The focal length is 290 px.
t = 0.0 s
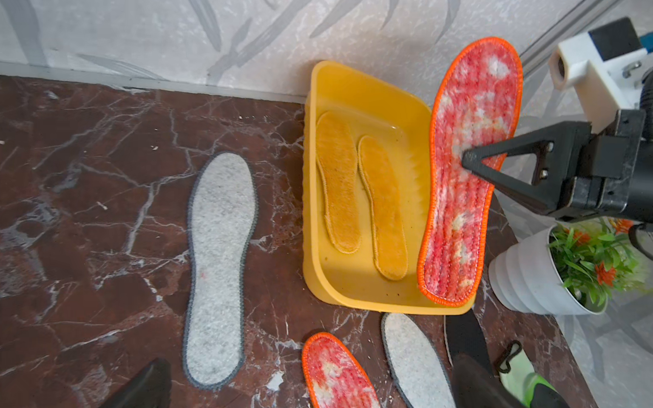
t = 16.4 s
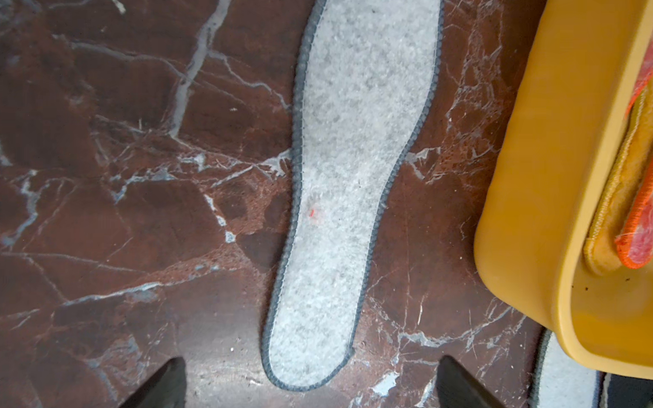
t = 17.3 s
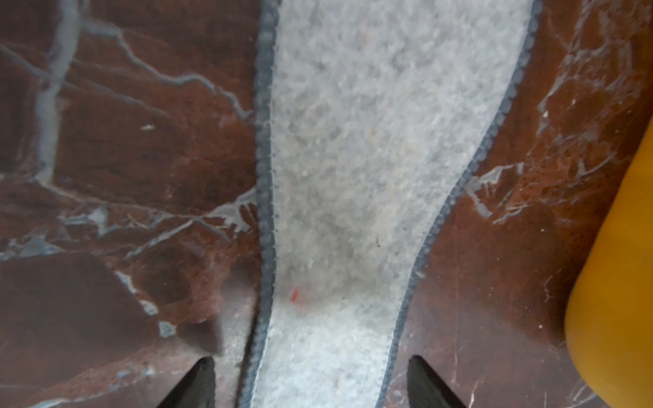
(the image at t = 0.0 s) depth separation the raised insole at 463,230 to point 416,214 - 23.0 cm
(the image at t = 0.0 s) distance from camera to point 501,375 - 44.0 cm
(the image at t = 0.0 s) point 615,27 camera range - 23.5 cm
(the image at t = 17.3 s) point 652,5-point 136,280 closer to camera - Point 136,280
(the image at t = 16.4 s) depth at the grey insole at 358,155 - 16.6 cm
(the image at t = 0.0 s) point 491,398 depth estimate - 7.5 cm
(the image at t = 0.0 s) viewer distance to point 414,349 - 38.9 cm
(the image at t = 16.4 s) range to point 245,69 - 14.5 cm
